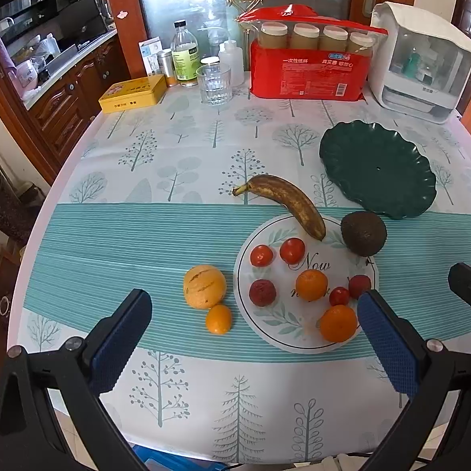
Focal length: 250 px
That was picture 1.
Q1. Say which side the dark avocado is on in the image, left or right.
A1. right

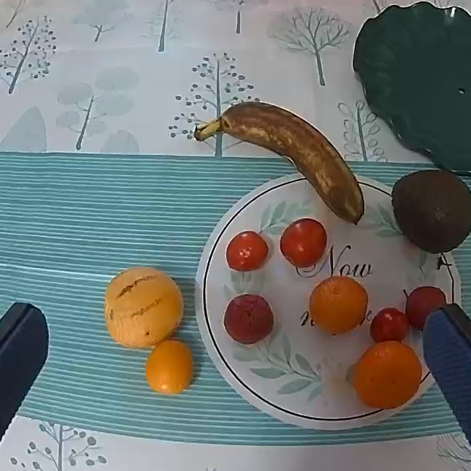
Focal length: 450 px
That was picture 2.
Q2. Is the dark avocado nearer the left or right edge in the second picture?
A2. right

